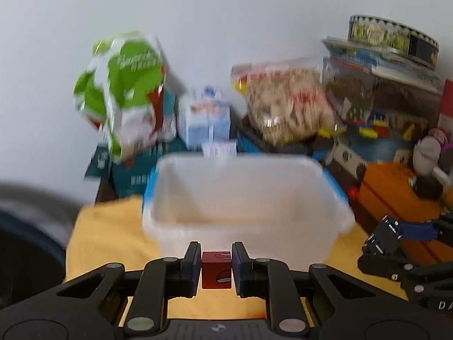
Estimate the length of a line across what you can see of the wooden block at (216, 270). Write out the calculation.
Actual span: about 2.1 cm
Edges: (216, 251), (216, 288)
Span in pixels = 288 - 251 = 37 px
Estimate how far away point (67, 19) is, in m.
0.465
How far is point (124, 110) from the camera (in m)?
0.489
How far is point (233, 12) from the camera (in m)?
0.562
